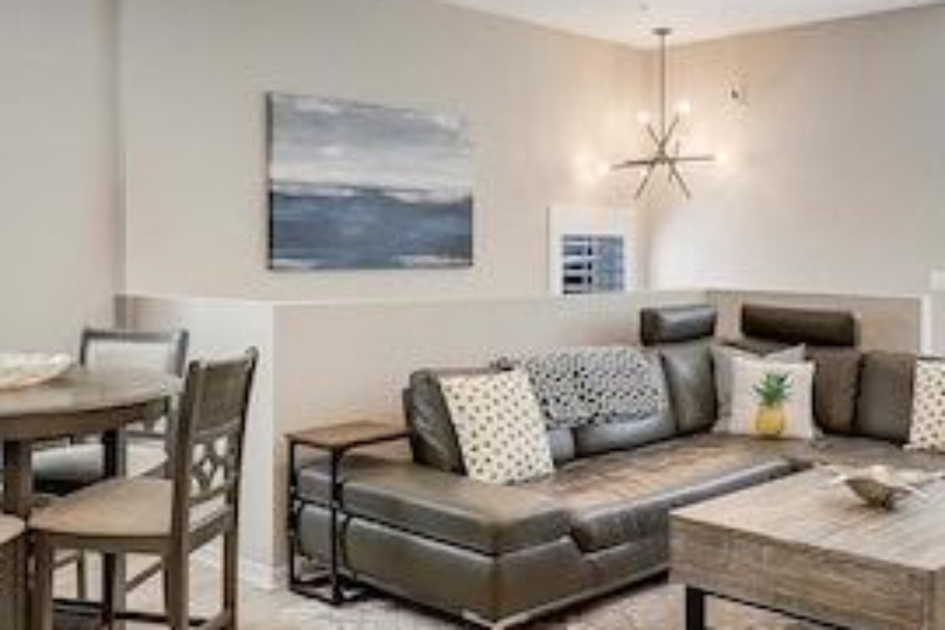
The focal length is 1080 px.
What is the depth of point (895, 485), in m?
3.744
